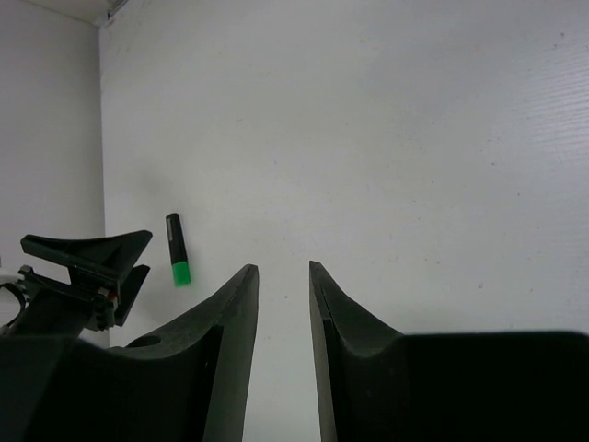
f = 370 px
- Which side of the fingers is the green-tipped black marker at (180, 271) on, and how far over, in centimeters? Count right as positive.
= -15.2
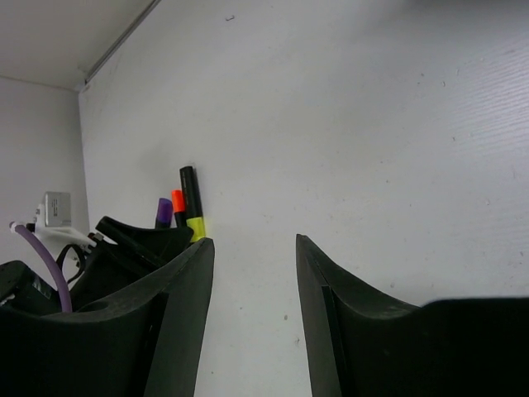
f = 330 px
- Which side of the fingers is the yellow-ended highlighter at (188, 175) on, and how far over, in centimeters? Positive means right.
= -10.0
